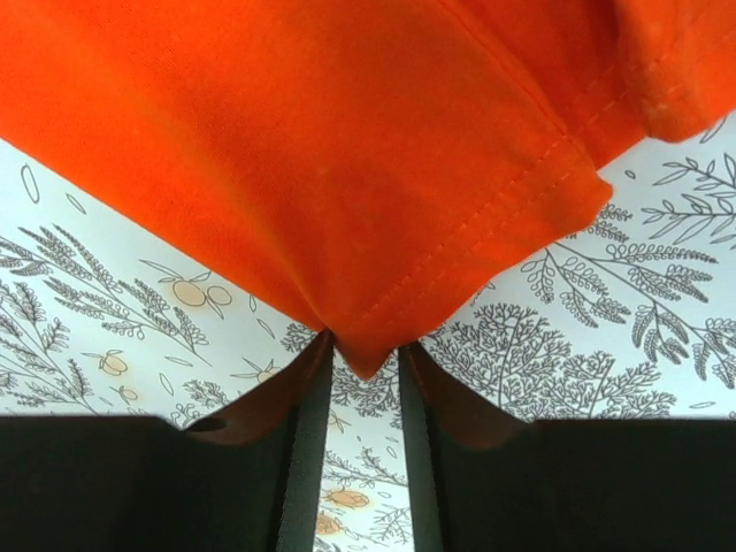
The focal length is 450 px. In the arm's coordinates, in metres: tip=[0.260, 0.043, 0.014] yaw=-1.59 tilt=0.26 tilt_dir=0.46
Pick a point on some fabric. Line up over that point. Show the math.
Fabric: at (359, 158)
Going straight down, the gripper lands at: (364, 339)
Error right in the image ~ -0.001 m
Error up in the image ~ 0.062 m
Image right, in the arm's axes = (cos(yaw), sin(yaw)) = (cos(-1.59), sin(-1.59)) = (-0.019, -1.000)
Image up, in the arm's axes = (-sin(yaw), cos(yaw)) = (1.000, -0.019)
Move = error right * image right + error up * image up = -0.001 * (-0.019, -1.000) + 0.062 * (1.000, -0.019) = (0.062, 0.000) m
Target = tip + move = (0.260, 0.043) + (0.062, 0.000) = (0.322, 0.043) m
Distance to move = sqrt(0.062**2 + 0.000**2) = 0.062 m
Already lined up (within 0.02 m)? 0.062 >= 0.02, so no
